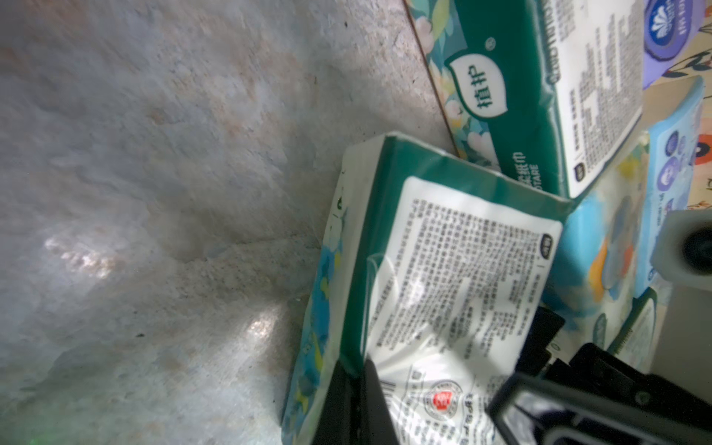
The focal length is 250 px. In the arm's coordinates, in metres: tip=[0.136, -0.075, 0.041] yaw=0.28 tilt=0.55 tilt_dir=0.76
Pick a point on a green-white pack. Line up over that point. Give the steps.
Green-white pack: at (441, 237)
Spot straight below the gripper: (316, 317)
Gap right in the image ≈ 0.029 m
Gap up in the image ≈ 0.048 m
Image right, in the arm's axes = (cos(yaw), sin(yaw)) = (cos(0.28), sin(0.28)) = (0.961, 0.276)
Image up, in the arm's axes = (-sin(yaw), cos(yaw)) = (-0.276, 0.961)
Move = gap right * image right + gap up * image up = 0.029 * (0.961, 0.276) + 0.048 * (-0.276, 0.961) = (0.015, 0.054) m
New position = tip + move = (0.136, -0.075) + (0.015, 0.054) = (0.151, -0.021) m
Distance to move = sqrt(0.015^2 + 0.054^2) = 0.056 m
Lined up before the move (within 0.02 m)? 0.056 >= 0.02, so no
